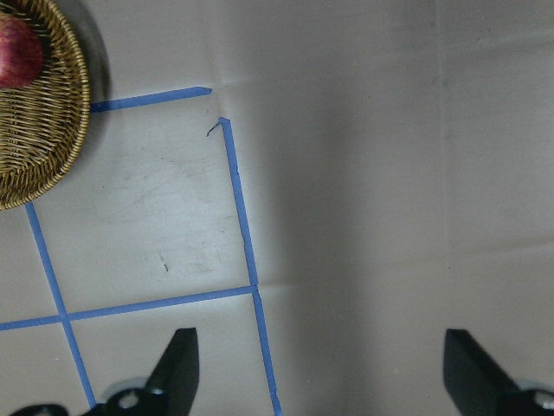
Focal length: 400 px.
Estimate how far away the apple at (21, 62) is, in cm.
35.8
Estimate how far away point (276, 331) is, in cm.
50.1
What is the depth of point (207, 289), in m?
0.485
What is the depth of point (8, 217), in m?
0.455
